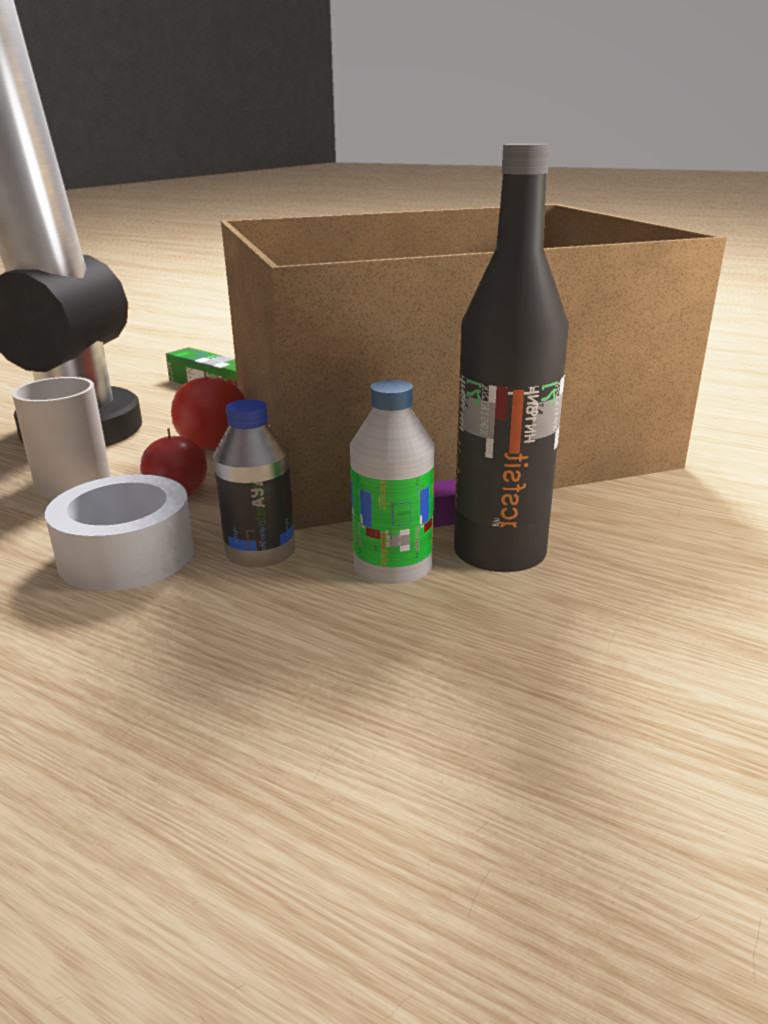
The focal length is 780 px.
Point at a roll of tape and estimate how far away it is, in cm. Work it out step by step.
Pixel: (124, 544)
Opposite edges: (52, 546), (189, 519)
Size in the image = sqrt((189 - 52)^2 + (546 - 519)^2) = 140 px
Actual size: about 10.3 cm
Distance = focal length * actual size / size in the image = 780 * 10.3 / 140 = 57.4 cm
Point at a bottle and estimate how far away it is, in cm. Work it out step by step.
Pixel: (511, 383)
Opposite edges: (505, 571), (522, 143)
Size in the image = sqrt((522 - 505)^2 + (571 - 143)^2) = 428 px
Actual size: about 30.2 cm
Distance = focal length * actual size / size in the image = 780 * 30.2 / 428 = 55.0 cm
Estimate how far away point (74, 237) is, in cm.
79.1
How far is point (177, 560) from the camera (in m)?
0.61
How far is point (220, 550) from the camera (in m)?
0.64
